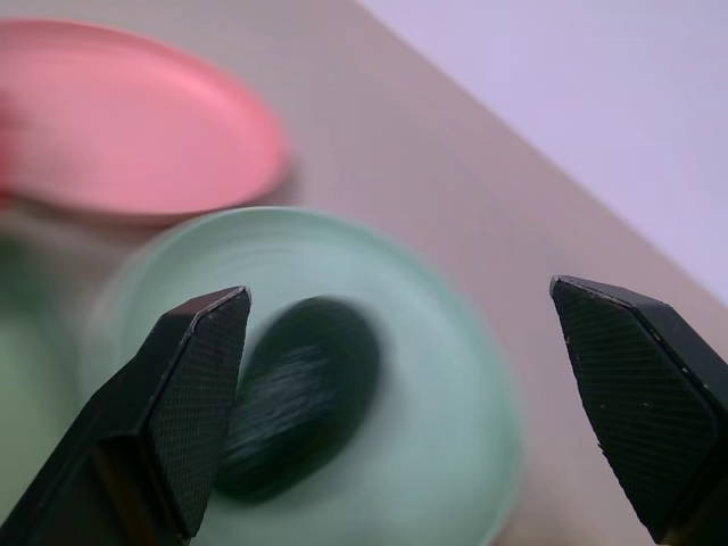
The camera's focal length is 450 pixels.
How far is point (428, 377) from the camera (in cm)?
23.6
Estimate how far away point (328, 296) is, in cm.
24.8
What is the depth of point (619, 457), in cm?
7.8
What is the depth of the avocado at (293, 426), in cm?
17.1
